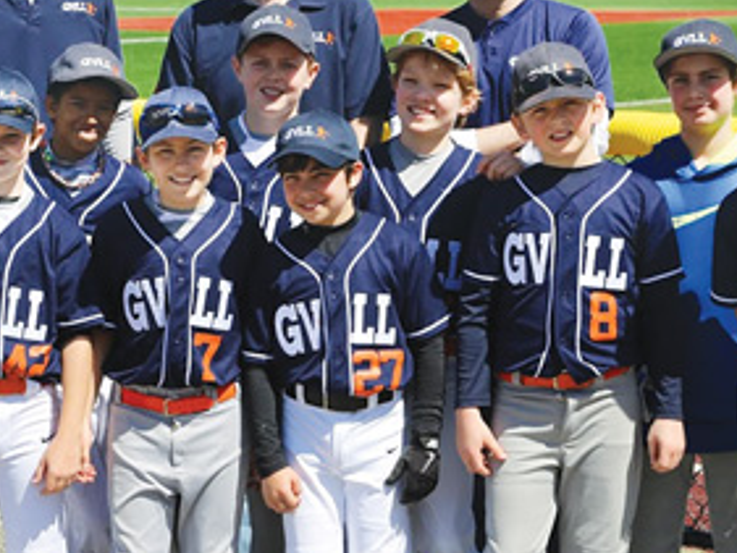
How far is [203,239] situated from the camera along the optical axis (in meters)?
3.89

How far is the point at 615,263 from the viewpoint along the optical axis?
3830 mm

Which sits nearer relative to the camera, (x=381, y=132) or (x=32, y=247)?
(x=32, y=247)

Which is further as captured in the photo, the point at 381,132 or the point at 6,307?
the point at 381,132

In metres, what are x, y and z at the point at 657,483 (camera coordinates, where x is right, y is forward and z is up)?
(0.72, 4.07, -0.52)

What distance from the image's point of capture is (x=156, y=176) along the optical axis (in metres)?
3.93

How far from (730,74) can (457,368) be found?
997 millimetres

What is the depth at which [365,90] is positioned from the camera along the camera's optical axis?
14.9ft

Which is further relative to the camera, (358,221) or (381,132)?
(381,132)

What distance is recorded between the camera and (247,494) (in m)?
4.10

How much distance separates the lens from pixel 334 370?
383 centimetres

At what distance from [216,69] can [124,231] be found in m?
0.79

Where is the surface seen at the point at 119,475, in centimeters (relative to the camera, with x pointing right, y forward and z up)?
(-61, 388, -49)

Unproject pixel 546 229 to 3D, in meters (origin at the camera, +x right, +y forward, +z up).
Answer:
(0.43, 3.84, 0.11)

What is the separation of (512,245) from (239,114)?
102 cm

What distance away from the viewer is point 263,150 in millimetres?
4249

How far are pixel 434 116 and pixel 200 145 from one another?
0.61 m

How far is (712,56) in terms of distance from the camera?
3.94 metres

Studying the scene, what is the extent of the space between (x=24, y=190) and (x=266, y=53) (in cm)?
73

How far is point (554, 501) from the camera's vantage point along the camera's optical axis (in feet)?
12.8

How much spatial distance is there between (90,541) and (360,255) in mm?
1051
